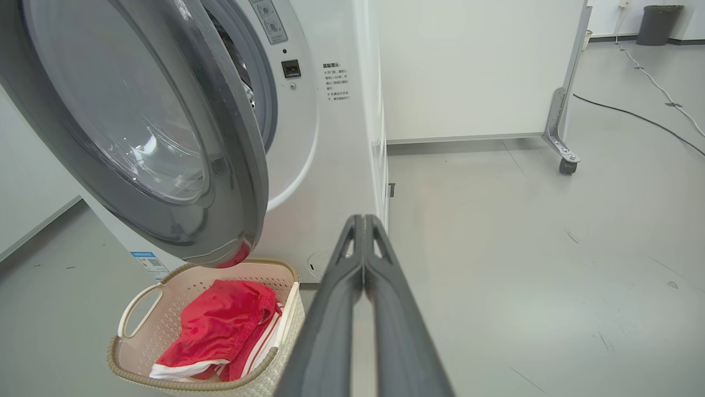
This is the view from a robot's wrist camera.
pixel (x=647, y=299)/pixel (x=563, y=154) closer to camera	Pixel (x=647, y=299).
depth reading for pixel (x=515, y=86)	34 inches.
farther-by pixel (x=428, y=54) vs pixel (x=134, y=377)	19 inches.
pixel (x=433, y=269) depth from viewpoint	25 inches.
